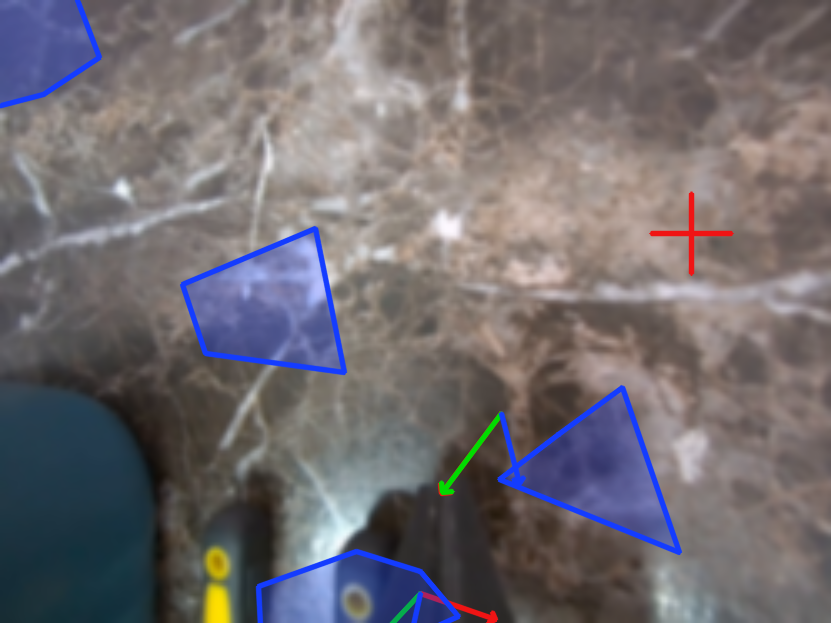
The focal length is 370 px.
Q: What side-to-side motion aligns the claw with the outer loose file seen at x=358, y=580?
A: left by 1.8 centimeters
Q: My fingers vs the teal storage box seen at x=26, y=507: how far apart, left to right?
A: left by 9.8 centimeters
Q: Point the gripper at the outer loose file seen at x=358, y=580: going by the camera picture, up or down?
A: down
